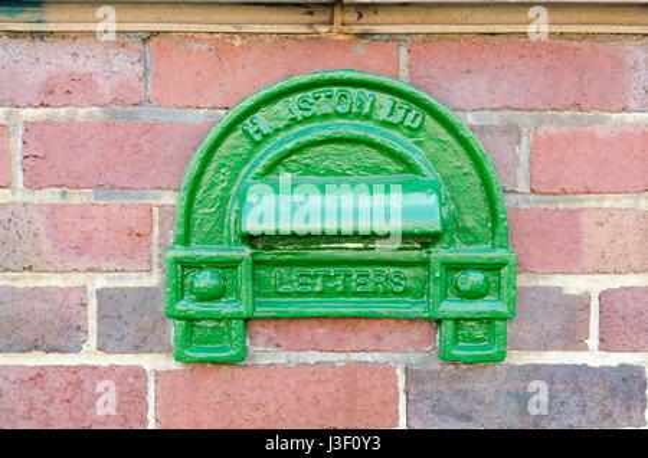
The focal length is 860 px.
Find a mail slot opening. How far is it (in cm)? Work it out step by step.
Location: (342, 212)
Endpoints: (241, 213), (439, 210)
Apparent span = √((439 - 241)² + (213 - 210)²) = 198 px
Physical span ≈ 16.6 cm
Distance = focal length · physical span / apparent span = 860 · 16.6 / 198 = 72.1 cm
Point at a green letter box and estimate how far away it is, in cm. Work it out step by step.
Location: (339, 221)
Endpoints: (177, 221), (506, 218)
Apparent span = √((506 - 177)² + (221 - 218)²) = 329 px
Physical span ≈ 28.8 cm
Distance = focal length · physical span / apparent span = 860 · 28.8 / 329 = 75.3 cm
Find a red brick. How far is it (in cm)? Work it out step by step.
Location: (251, 66)
Endpoints: (150, 78), (395, 52)
Apparent span = √((395 - 150)² + (78 - 52)²) = 246 px
Physical span ≈ 21.9 cm
Distance = focal length · physical span / apparent span = 860 · 21.9 / 246 = 76.6 cm
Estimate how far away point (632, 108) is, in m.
0.77
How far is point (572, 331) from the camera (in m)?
0.79
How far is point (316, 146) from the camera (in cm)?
75.0
